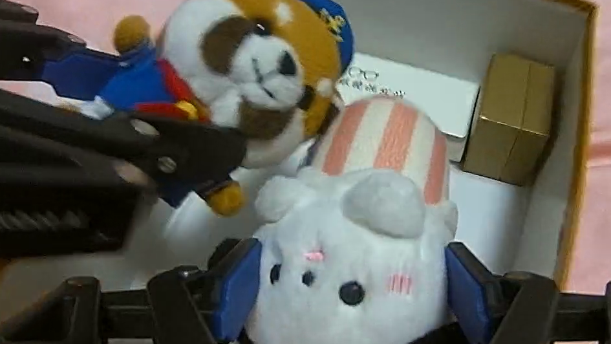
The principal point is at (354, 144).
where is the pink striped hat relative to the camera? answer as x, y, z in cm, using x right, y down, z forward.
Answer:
[0.9, -0.1, 15.7]
